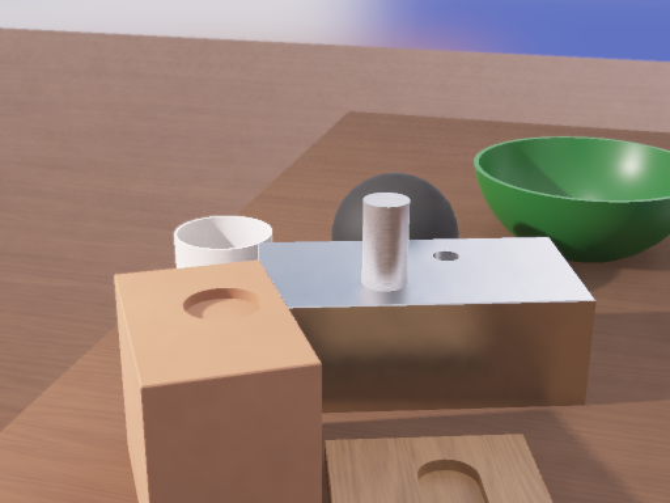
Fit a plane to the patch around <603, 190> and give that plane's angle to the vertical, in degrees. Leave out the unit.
38
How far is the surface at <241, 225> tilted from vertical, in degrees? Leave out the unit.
1
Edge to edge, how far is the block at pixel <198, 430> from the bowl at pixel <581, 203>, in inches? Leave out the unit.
8.3
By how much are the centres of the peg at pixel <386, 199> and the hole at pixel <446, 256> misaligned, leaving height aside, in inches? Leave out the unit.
1.7
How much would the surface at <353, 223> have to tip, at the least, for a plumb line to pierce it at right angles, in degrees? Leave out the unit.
64
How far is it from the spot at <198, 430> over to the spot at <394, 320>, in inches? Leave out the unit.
5.1
